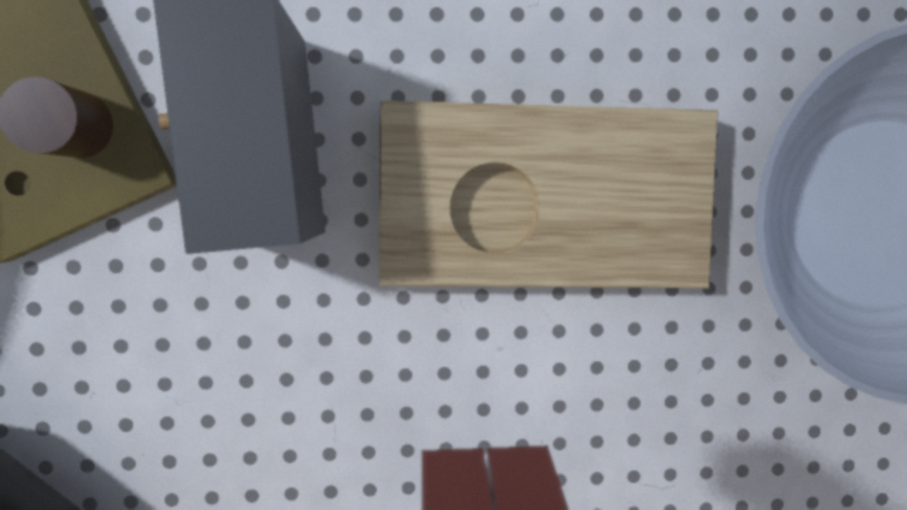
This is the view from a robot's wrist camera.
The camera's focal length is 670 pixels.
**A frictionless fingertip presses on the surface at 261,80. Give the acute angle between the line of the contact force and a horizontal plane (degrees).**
90 deg

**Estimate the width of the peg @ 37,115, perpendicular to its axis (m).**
0.024 m

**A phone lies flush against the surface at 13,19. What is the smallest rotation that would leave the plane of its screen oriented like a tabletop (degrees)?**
0 deg

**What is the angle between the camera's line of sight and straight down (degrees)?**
6 deg

